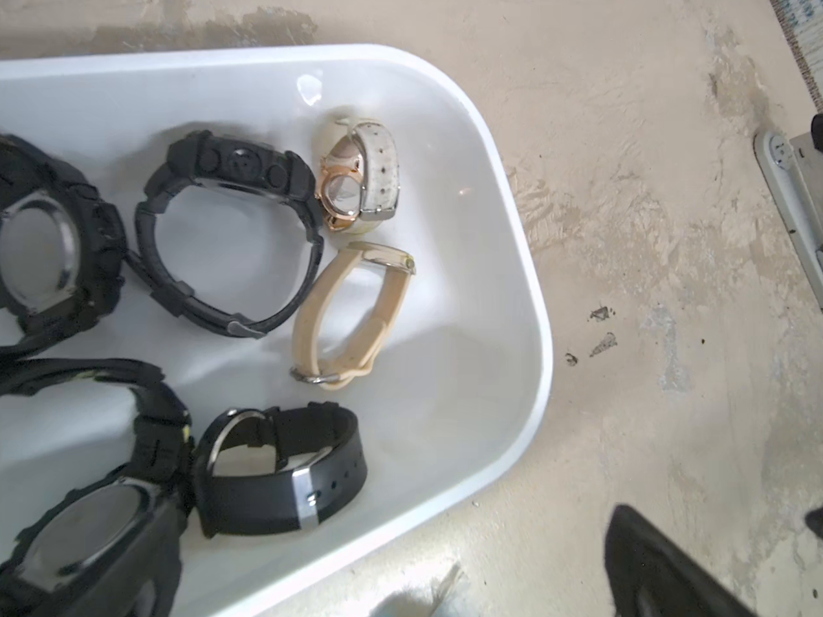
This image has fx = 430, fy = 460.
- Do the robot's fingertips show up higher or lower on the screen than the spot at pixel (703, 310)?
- Lower.
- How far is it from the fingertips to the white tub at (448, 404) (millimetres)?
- 123 millimetres.
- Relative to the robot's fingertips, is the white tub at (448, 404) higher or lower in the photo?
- Higher.
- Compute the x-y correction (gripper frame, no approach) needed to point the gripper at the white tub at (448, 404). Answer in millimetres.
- Right: 26 millimetres and down: 61 millimetres.
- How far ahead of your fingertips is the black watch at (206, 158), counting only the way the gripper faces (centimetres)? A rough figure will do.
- 9 centimetres.
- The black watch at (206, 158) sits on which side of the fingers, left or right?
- Left.
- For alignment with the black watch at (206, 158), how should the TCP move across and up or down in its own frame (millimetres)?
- Left: 67 millimetres and up: 53 millimetres.
